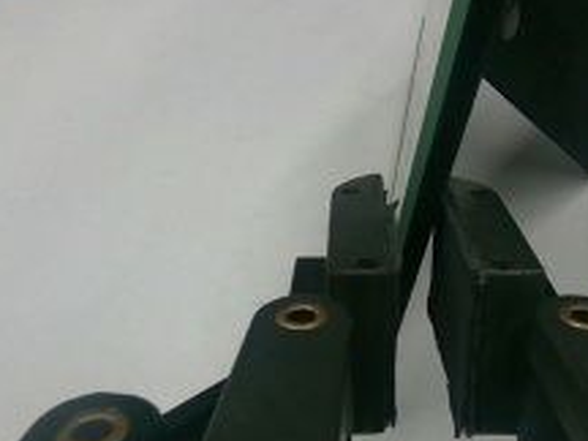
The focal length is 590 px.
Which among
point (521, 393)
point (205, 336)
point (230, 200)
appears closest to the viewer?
point (521, 393)

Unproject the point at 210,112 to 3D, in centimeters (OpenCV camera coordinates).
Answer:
(-3.5, -4.7, 27.0)

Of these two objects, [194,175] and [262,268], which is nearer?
[262,268]

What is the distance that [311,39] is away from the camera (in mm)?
293

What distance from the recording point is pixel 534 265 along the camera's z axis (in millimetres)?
79

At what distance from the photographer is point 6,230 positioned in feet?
0.81

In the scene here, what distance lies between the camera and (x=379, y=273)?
8.2 cm

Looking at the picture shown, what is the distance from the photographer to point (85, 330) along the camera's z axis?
204 mm

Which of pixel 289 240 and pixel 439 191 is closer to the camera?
pixel 439 191

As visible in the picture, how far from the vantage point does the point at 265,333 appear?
0.07m

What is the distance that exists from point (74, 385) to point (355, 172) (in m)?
0.12

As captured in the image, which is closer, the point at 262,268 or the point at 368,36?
the point at 262,268

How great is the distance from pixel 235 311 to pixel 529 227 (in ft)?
0.34

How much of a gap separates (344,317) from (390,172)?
0.15 meters

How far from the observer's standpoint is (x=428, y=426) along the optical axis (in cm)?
15.6

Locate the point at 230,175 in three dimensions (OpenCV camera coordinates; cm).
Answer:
(-2.4, -1.7, 24.0)

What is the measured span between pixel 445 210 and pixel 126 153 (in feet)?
0.63

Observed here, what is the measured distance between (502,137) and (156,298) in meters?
0.14

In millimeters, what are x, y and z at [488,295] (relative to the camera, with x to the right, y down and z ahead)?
(27, 10, 78)

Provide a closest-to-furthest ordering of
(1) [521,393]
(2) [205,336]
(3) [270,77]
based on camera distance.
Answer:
(1) [521,393]
(2) [205,336]
(3) [270,77]

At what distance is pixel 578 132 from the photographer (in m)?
0.19

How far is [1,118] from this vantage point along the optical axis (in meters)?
0.30

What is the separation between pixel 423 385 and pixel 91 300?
118mm
